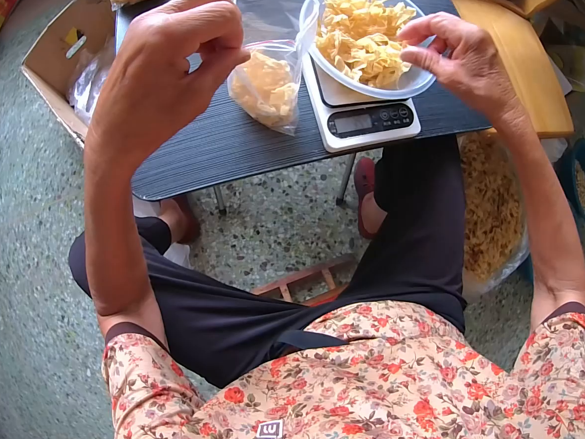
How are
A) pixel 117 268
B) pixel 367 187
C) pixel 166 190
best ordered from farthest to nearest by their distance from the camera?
pixel 367 187
pixel 166 190
pixel 117 268

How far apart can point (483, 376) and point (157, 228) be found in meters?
0.614

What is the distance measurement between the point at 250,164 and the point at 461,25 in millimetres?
279

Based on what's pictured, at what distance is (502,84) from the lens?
0.204 metres

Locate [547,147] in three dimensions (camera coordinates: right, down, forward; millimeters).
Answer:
(1001, -287, 864)

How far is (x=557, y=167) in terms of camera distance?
1.037m

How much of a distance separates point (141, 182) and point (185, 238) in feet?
1.549

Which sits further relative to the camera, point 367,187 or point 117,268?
point 367,187

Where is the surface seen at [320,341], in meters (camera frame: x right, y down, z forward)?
(0.031, 0.146, 0.343)

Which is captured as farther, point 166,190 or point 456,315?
point 456,315

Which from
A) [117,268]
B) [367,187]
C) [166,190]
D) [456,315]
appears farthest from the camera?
[367,187]

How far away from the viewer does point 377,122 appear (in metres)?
0.364

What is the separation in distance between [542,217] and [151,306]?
444mm

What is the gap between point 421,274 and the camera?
0.441 metres

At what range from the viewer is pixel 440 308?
43.7 cm

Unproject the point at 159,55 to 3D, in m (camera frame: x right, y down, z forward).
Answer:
(-0.069, -0.083, 0.129)

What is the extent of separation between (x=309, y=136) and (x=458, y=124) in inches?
9.43

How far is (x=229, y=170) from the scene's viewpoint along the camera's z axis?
35.8 cm

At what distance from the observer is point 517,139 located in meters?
0.215

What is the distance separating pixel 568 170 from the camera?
98.0cm

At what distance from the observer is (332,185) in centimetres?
90.0

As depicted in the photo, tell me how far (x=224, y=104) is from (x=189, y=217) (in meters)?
0.519
